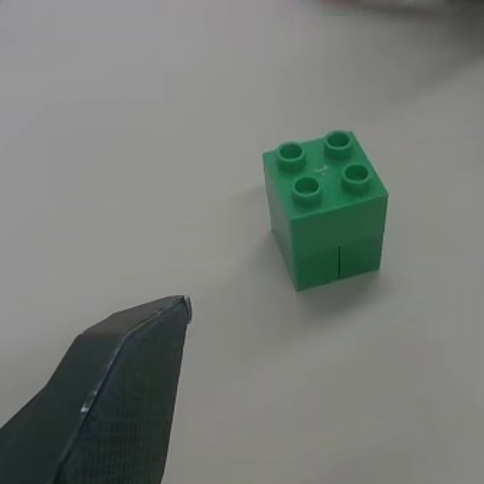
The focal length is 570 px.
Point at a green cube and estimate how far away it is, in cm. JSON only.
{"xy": [323, 206], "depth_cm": 16.6}
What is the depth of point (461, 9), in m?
0.289
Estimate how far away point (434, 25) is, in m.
0.281
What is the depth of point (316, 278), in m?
0.186
